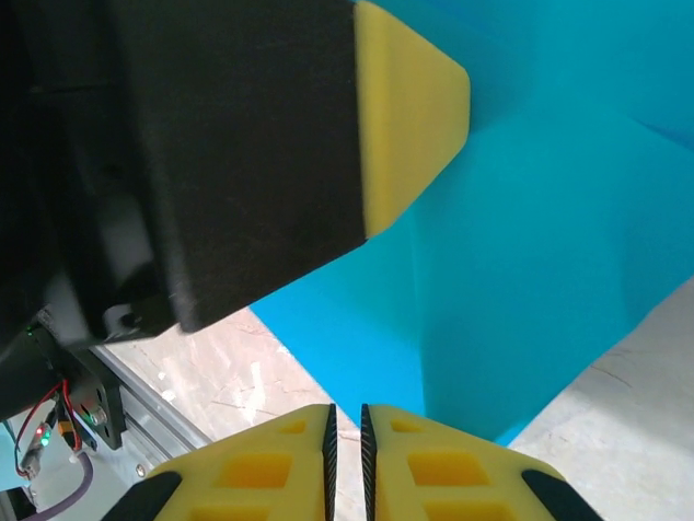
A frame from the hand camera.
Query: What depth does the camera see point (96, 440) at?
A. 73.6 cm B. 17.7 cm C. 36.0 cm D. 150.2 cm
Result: C.
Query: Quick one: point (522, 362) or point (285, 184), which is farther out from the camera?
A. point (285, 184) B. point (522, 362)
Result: B.
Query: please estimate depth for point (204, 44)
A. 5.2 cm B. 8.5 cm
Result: A.
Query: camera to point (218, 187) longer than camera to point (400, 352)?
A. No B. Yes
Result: A.
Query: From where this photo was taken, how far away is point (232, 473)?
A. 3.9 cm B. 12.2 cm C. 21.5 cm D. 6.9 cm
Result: D.
